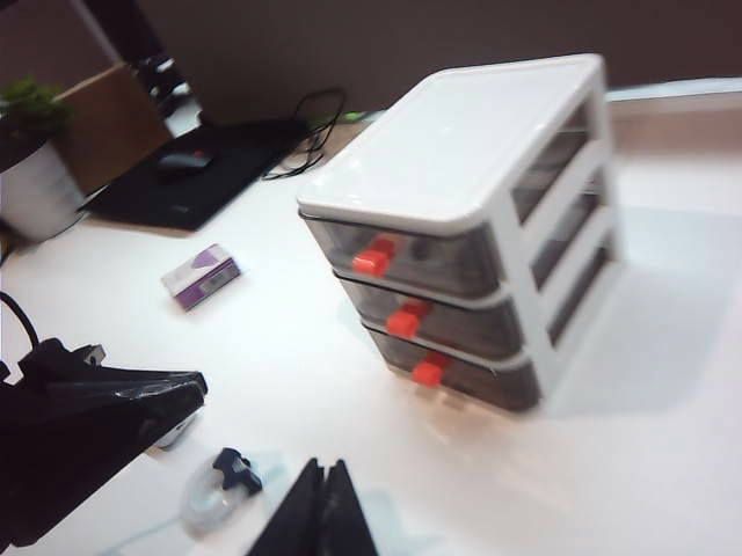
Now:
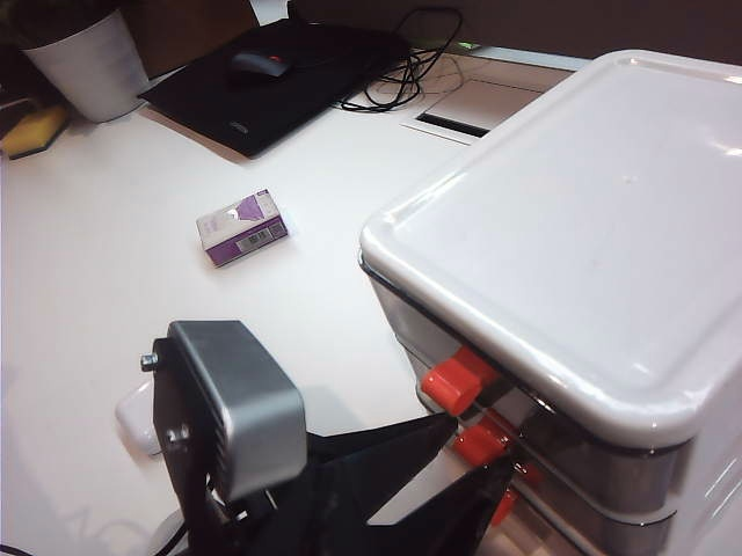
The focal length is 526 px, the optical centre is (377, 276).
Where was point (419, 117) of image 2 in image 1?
hidden
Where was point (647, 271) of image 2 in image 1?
[458, 161]
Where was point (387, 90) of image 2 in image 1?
[298, 159]
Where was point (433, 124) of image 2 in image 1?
hidden
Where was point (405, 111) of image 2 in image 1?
[316, 169]
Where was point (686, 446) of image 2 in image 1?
[488, 226]
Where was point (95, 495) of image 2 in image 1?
[124, 489]
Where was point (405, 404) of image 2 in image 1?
[360, 351]
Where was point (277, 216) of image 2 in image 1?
[230, 258]
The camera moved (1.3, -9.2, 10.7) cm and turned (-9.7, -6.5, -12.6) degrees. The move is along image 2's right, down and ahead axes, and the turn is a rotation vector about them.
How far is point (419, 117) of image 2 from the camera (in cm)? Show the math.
In image 1: hidden, so can't triangulate
Depth by eye ≈ 60.0 cm
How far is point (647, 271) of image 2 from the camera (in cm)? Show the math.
In image 1: (458, 161)
Lens distortion: small
Without the rotation = (458, 161) rotated by (9.7, 6.5, 12.6) degrees = (562, 89)
Disparity in y = 89 - 271 = -182 px
Pixels from centre = 89 - 276 = -187 px
Depth = (focal length × move down - pixels from centre × move ahead) / disparity = (526 × (-9.2) - (-187) × 10.7) / (-182) = (-4839.2 - (-2000.9)) / (-182) = -2838.3 / (-182) = 15.6 cm
